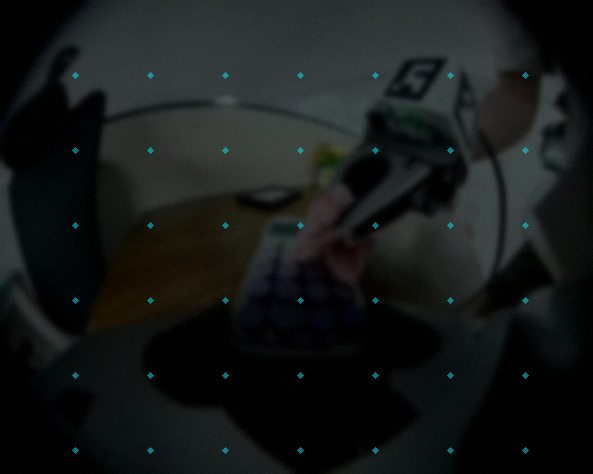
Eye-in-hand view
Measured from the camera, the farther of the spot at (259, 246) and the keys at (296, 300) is the spot at (259, 246).
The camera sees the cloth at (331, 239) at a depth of 11 cm.
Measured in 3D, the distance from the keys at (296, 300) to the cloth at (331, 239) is 5 cm.
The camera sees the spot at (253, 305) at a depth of 9 cm.
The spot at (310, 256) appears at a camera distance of 12 cm.
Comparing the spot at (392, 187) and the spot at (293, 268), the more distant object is the spot at (293, 268).
